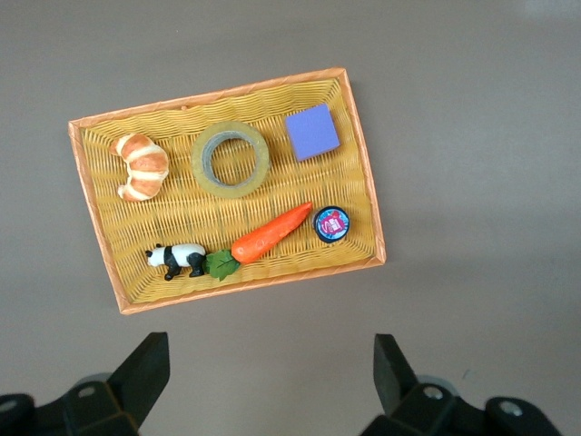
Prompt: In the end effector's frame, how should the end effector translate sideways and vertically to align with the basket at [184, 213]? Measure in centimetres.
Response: 16.2 cm left and 4.0 cm up

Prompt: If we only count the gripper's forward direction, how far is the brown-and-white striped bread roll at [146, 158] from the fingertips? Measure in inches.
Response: ~13.9 in

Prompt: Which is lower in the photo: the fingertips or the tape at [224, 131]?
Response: the fingertips

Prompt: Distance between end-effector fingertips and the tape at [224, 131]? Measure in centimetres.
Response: ~39.9 cm

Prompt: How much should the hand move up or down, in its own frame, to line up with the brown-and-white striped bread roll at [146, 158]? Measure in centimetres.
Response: 12.3 cm up

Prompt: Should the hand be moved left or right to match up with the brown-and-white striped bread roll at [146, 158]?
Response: left

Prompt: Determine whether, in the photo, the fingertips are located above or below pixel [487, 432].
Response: above

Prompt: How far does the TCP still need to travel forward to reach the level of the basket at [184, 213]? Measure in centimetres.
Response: ~39.7 cm

